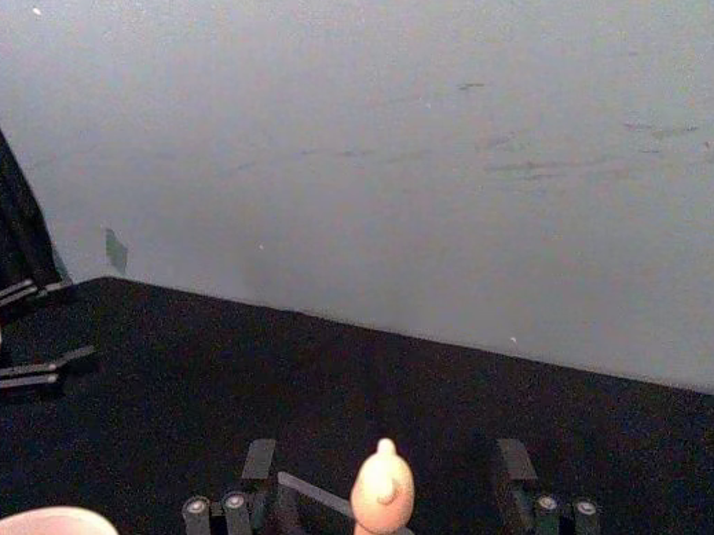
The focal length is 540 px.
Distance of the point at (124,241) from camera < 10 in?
no
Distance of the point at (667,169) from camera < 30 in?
yes
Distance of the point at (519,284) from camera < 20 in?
yes
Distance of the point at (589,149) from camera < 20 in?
yes
